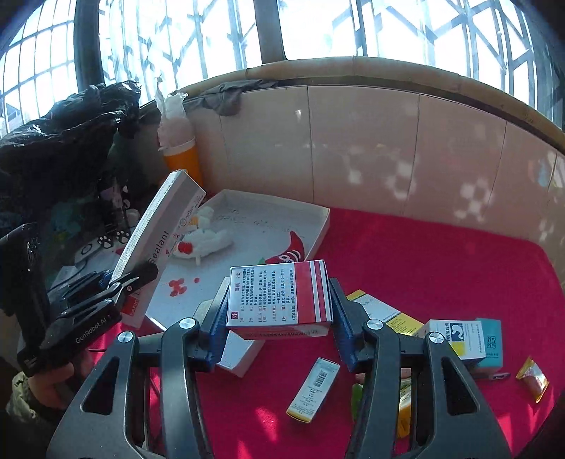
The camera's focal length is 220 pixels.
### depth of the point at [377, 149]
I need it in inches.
13.6 inches

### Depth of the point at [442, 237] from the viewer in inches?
13.2 inches

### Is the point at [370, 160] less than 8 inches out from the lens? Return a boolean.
false

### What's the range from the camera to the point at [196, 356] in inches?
2.5 inches

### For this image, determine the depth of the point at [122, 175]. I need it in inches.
16.5 inches

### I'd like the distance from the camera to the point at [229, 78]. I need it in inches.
14.8 inches

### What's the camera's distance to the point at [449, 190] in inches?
12.7 inches

